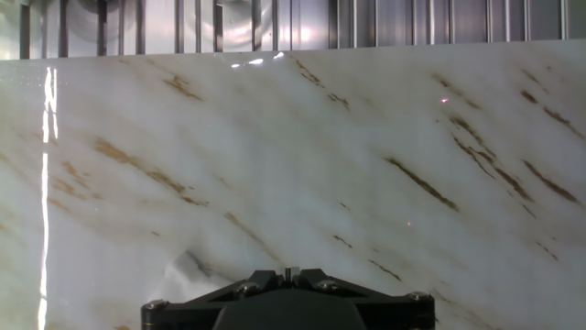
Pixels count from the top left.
[INFO] Euclidean distance the spot at (537, 134) to the spot at (108, 47) (inches): 17.9
[INFO] the spot at (537, 134) observed depth (inches): 17.0
[INFO] the spot at (56, 64) depth value (inches): 16.9
[INFO] depth to the spot at (253, 20) (inches): 17.1
[INFO] viewer distance to the spot at (504, 65) (inches): 17.0
[INFO] d(the spot at (253, 20), the spot at (56, 64)) (inches): 8.2
